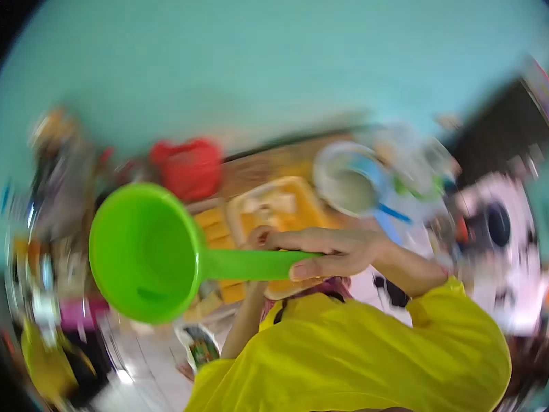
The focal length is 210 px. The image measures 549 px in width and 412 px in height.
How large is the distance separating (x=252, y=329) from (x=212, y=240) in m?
0.329

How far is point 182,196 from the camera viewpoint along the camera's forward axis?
63.8cm

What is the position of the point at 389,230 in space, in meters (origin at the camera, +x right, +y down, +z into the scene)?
(0.346, 0.075, 0.568)

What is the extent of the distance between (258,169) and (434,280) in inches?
25.55

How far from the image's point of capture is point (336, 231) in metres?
0.194

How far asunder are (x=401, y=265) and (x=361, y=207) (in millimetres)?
361

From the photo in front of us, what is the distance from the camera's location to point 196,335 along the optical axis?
748 mm

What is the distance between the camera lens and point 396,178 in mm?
654

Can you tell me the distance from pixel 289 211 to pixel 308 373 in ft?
1.584

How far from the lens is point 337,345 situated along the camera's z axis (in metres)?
0.197

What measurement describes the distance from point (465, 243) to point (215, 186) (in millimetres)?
1735

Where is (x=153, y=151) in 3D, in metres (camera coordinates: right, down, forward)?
(-0.361, -0.159, 0.539)

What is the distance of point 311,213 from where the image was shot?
61.5 centimetres

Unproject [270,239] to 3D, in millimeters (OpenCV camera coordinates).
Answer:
(-4, 32, 206)

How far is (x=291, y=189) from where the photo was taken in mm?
629

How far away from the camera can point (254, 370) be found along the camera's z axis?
0.203 m

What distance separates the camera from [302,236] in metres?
0.197
